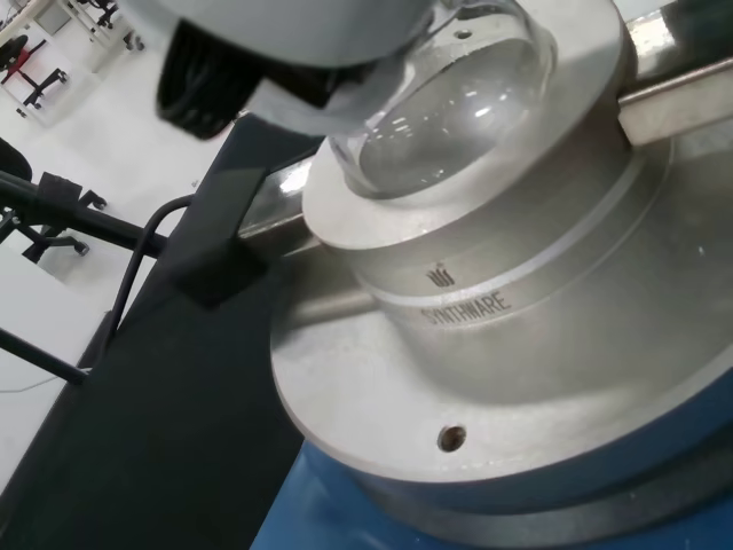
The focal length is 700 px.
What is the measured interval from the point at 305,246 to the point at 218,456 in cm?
18.4

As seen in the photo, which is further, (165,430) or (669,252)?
(165,430)

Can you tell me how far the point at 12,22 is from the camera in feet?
16.388

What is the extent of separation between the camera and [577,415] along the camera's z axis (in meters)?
0.116

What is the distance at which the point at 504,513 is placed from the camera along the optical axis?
0.446ft

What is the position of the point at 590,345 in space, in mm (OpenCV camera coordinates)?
(39, 12, 124)

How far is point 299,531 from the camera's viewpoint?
0.599ft

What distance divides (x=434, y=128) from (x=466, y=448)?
0.065 m

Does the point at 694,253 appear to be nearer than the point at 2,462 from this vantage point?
Yes

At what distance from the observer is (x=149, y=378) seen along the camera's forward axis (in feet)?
1.386

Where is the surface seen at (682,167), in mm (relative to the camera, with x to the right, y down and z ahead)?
(59, -21, 134)

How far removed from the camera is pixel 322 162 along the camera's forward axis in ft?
0.560

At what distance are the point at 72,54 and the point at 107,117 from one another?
1.787 meters

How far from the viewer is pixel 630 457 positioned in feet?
0.374

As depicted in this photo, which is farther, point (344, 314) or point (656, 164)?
point (344, 314)

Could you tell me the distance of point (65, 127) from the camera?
5063 mm

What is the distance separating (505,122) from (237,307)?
30.4 centimetres

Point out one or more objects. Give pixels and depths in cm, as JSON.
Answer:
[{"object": "metal block", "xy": [505, 287], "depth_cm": 13.3}]
